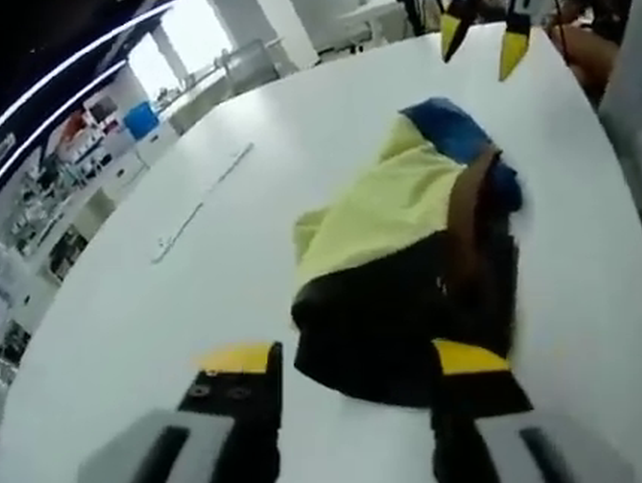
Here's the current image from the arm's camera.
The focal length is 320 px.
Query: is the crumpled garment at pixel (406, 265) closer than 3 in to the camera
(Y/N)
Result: N
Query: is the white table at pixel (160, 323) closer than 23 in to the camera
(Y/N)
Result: Y
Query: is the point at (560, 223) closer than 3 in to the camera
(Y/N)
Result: N
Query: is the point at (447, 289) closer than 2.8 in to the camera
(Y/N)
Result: N
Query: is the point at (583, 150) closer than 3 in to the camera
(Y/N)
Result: N
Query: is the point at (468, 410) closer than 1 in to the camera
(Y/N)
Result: N
